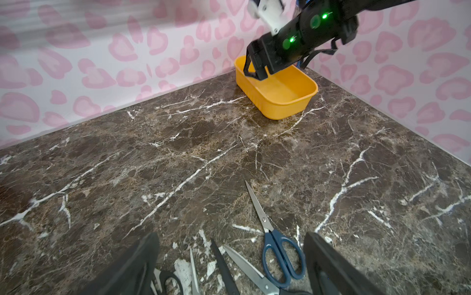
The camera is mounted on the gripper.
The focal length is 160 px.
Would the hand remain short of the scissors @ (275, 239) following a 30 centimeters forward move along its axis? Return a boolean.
false
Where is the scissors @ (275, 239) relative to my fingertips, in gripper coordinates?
7.6 centimeters to the right; 16.5 centimeters down; 11.8 centimeters forward
